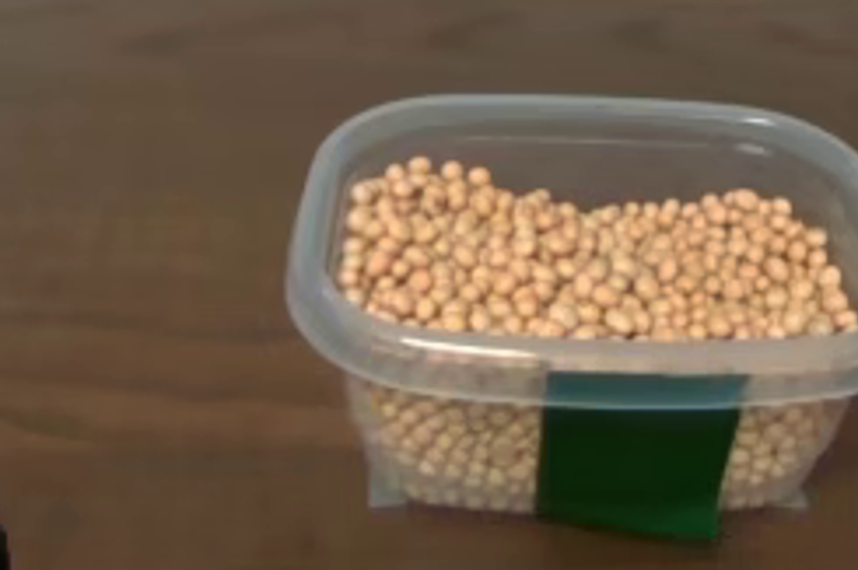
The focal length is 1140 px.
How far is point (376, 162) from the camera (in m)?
0.333
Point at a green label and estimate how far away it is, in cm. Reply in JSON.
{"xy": [628, 459], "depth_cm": 27.8}
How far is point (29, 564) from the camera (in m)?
0.285
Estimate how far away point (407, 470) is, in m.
0.290
